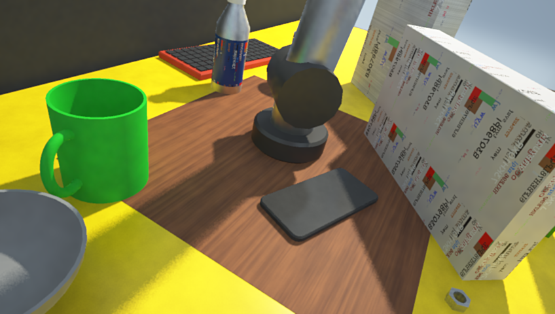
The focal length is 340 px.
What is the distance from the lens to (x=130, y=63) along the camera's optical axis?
658 millimetres

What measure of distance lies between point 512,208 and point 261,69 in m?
0.58

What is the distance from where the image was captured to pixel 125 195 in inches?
14.36

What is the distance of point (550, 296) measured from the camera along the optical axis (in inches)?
14.72

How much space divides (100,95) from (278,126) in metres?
0.23

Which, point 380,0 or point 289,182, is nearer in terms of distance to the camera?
point 289,182

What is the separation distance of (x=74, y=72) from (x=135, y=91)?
1.006 ft

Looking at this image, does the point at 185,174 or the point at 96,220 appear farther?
the point at 185,174

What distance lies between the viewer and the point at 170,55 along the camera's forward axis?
691 millimetres

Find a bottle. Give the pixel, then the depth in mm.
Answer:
(230,48), 580 mm

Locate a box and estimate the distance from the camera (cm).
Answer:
[468,150], 37.1 cm

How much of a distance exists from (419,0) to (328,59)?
1.000ft

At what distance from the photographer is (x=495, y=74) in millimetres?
353

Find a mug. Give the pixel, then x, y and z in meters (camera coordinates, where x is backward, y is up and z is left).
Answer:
(96, 144), at (-0.314, 0.012, 0.168)

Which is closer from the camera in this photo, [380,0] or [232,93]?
[232,93]

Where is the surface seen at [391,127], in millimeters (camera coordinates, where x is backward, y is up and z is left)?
(-523, 45, -175)

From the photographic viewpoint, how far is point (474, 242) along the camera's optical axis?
1.163ft

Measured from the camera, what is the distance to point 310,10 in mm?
404

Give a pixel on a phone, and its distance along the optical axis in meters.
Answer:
[317, 203], 0.411 meters

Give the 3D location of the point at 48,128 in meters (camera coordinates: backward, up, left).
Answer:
(-0.442, 0.037, 0.299)

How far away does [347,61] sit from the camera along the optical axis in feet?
3.12
